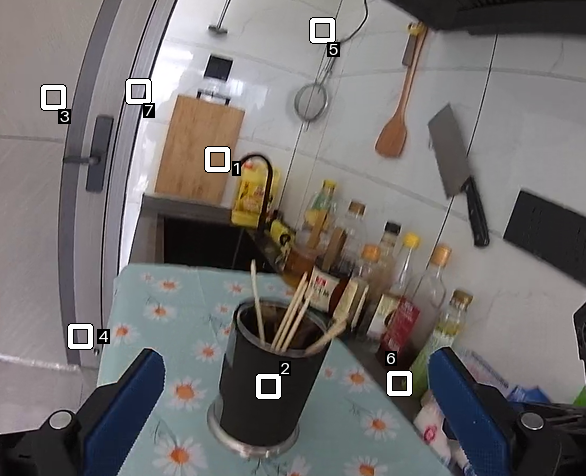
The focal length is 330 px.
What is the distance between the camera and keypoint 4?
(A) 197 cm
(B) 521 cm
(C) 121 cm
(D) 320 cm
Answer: (C) 121 cm
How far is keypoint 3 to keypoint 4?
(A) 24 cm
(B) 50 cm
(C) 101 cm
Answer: (C) 101 cm
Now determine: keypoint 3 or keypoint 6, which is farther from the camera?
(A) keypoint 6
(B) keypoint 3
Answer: (B) keypoint 3
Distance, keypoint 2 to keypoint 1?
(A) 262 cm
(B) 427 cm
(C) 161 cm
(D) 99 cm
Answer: (D) 99 cm
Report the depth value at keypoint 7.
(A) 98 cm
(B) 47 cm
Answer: (A) 98 cm
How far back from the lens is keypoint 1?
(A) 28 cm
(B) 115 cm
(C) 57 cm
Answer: (B) 115 cm
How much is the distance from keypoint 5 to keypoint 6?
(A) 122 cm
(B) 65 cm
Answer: (A) 122 cm
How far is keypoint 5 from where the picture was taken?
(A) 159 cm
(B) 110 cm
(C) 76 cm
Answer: (B) 110 cm
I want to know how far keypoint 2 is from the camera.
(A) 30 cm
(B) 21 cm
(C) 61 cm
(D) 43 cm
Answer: (A) 30 cm
